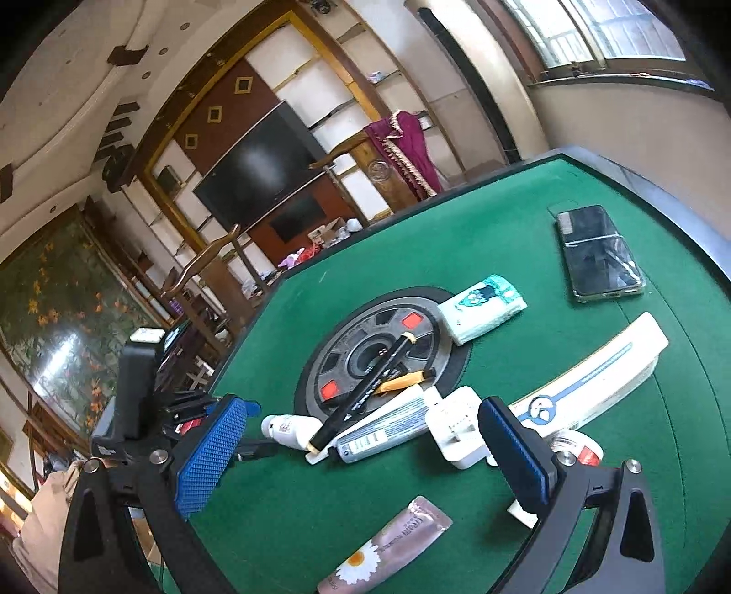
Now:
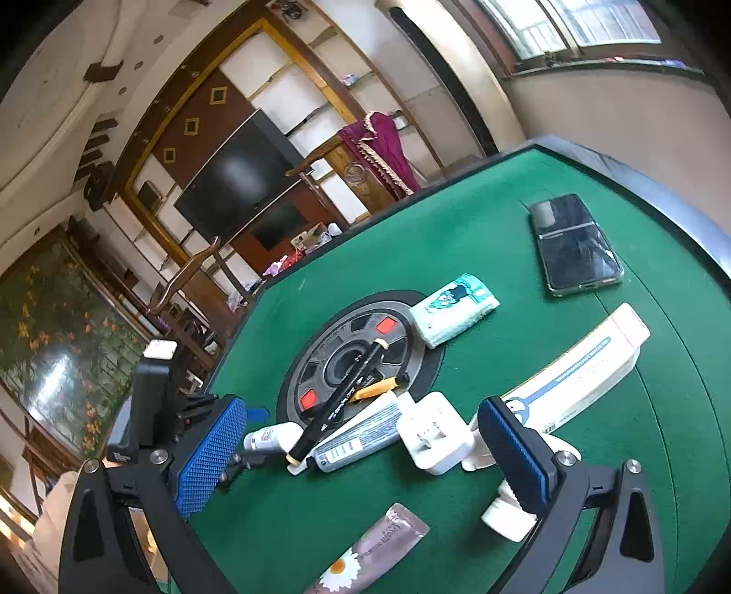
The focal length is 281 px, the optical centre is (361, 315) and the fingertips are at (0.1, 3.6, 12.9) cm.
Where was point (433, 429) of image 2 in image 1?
[464, 422]
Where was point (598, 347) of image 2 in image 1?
[621, 351]
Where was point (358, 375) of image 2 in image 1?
[385, 368]
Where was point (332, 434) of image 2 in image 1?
[355, 425]
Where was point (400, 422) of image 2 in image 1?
[429, 415]
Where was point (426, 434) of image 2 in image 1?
[455, 427]
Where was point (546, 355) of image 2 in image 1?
[572, 356]
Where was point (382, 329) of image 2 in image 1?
[408, 324]
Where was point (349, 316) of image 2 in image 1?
[373, 310]
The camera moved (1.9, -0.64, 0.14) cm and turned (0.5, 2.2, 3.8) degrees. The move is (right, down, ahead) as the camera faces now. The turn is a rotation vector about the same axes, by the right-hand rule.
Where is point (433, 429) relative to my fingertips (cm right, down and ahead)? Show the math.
Match in image 1: (464, 422)
Lens distortion: too large to triangulate
Depth by eye ≈ 17.1 cm
Right of the camera ≈ 4.8 cm
Down from the camera ≈ 7.5 cm
Offset = (right, down, depth) - fingertips = (4.8, 7.5, 17.1) - (0.1, 3.6, 12.9) = (4.7, 3.9, 4.2) cm
Between the fingers? no
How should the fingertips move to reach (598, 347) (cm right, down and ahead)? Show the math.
Match in image 1: (621, 351)
Lens distortion: too large to triangulate
Depth by eye ≈ 12.8 cm
Right of the camera ≈ 14.8 cm
Down from the camera ≈ 1.9 cm
Offset = (right, down, depth) - fingertips = (14.8, 1.9, 12.8) - (0.1, 3.6, 12.9) = (14.7, -1.7, -0.1) cm
Between the fingers? no
